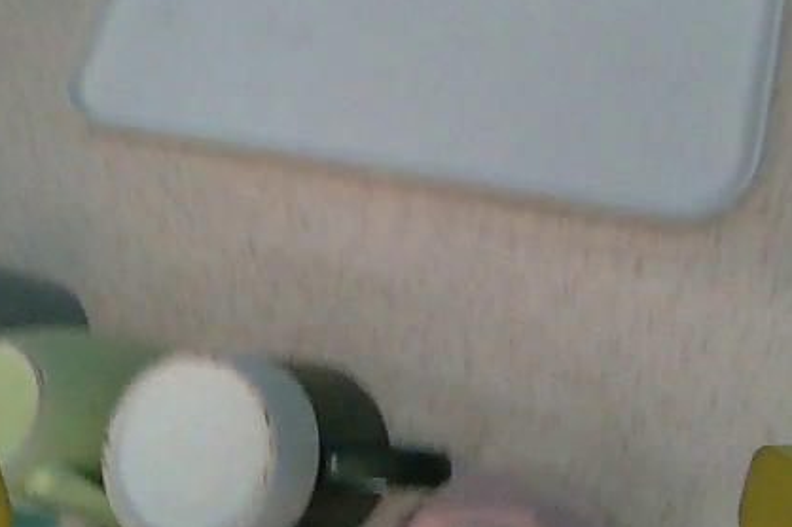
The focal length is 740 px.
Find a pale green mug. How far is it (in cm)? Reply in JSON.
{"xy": [27, 397], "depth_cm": 27.9}
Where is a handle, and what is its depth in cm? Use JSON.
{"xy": [372, 469], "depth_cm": 27.3}
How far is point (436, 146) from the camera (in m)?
0.370
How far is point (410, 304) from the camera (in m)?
0.352
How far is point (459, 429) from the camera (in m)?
0.327
